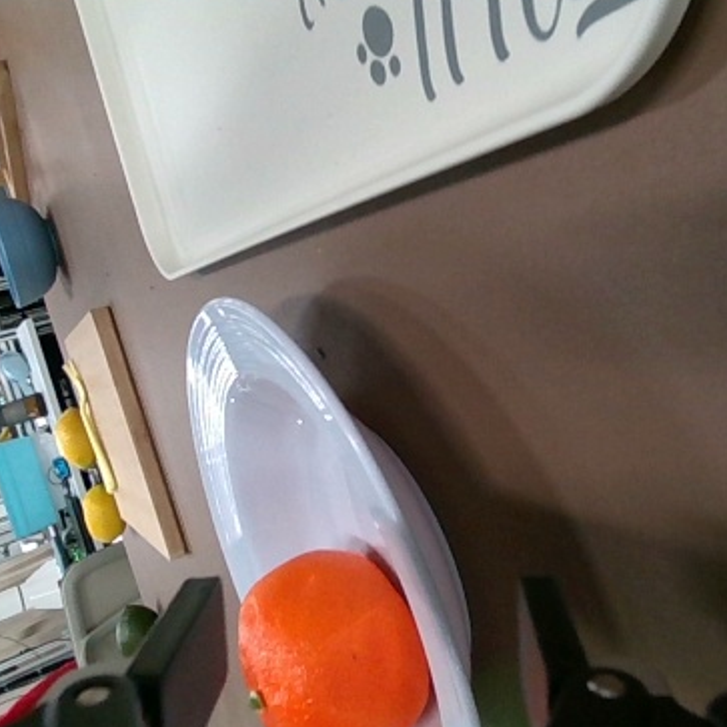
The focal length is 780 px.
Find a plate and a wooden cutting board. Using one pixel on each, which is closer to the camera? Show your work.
Plate: pixel (299, 481), depth ≈ 32.7 cm
Wooden cutting board: pixel (93, 347), depth ≈ 75.5 cm
Compare the depths: 32.7 < 75.5
Answer: plate
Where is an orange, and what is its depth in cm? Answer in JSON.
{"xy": [329, 641], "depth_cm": 25.2}
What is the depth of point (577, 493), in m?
0.185
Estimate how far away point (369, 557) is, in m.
0.294
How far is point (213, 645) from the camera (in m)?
0.150
